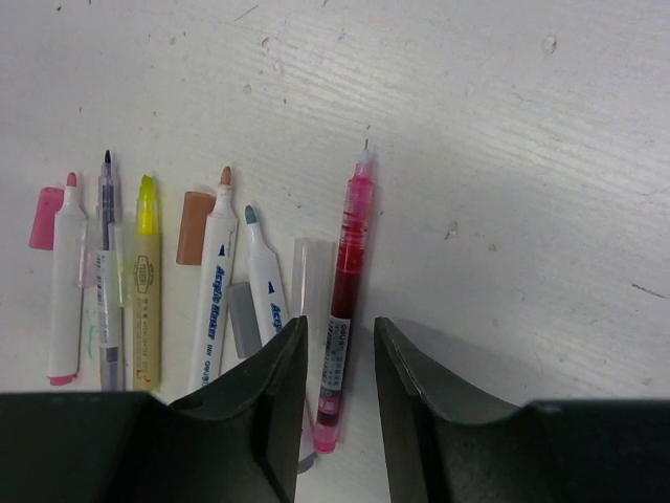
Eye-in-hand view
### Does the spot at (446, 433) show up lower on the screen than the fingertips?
yes

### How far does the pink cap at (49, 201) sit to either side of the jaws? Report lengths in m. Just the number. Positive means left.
0.143

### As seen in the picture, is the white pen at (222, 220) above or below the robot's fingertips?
above

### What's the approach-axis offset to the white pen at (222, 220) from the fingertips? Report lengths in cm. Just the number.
3.7

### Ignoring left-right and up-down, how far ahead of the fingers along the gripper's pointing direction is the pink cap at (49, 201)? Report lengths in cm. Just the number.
6.8

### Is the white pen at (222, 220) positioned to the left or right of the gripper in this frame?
left

